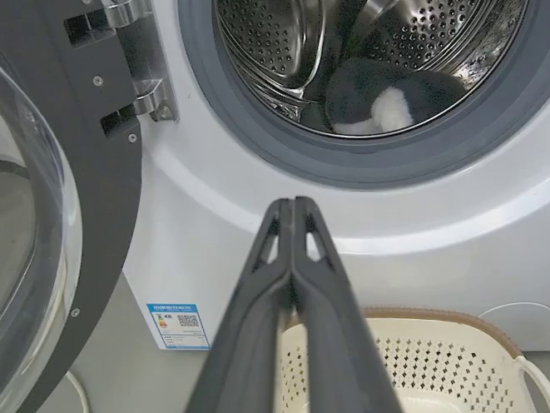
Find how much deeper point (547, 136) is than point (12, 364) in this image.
0.115 metres
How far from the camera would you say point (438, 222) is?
0.449 metres
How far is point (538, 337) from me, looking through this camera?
0.544 metres
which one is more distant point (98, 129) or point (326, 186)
point (326, 186)
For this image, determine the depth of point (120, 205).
0.356 metres
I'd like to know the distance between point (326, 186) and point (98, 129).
0.231 metres
